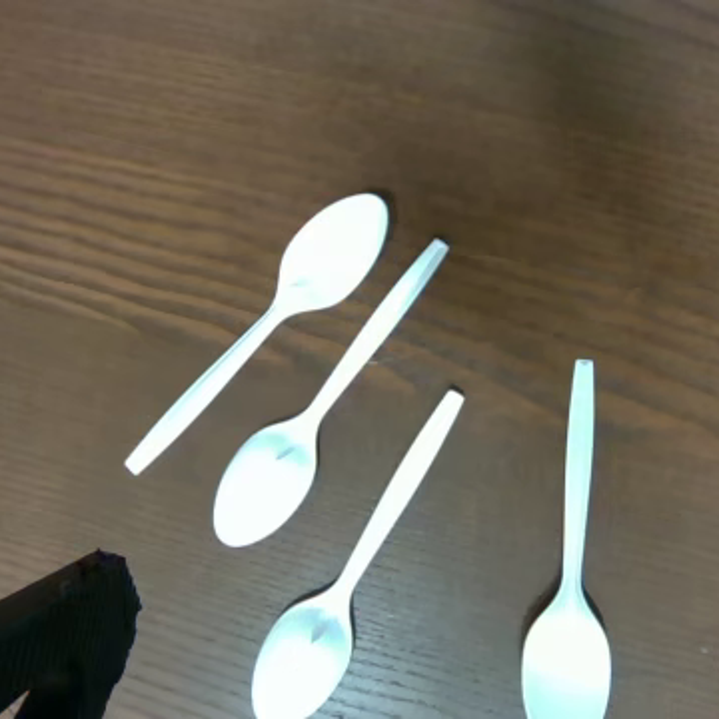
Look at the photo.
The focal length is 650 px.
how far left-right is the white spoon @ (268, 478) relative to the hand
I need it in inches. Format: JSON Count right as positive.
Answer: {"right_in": -2.9}
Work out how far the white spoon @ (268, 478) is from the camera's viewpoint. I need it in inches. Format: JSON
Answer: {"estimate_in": 11.6}
